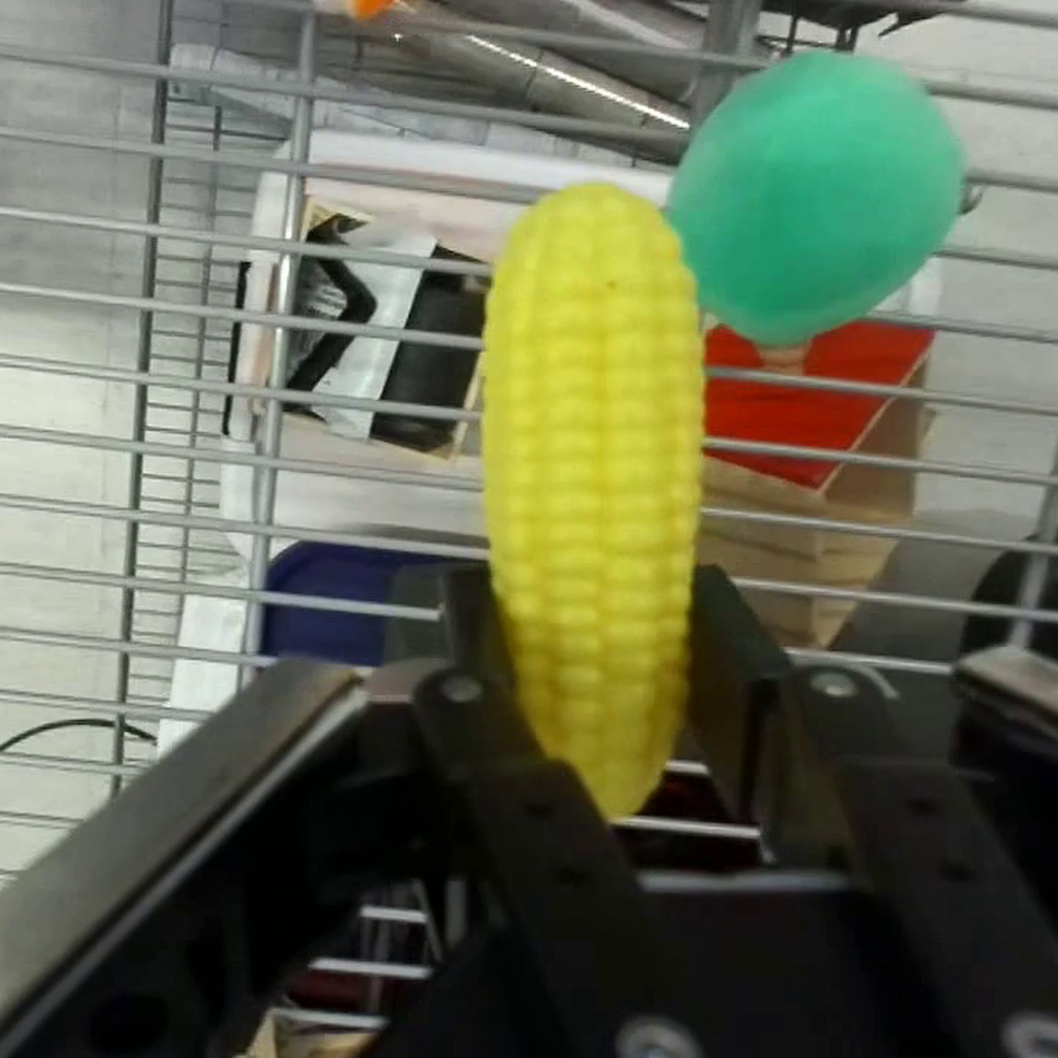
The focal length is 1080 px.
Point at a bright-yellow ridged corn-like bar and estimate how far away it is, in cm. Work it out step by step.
Pixel: (592, 318)
Edge pixels: (486, 500), (699, 503)
Span in pixels = sqrt((699 - 486)**2 + (503 - 500)**2) = 213 px
True span ~ 3.1 cm
Distance from the camera = focal length * true span / span in pixels = 1080 * 3.1 / 213 = 15.7 cm
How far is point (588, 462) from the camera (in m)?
0.15
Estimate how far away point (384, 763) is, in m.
0.12
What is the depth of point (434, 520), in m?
0.70
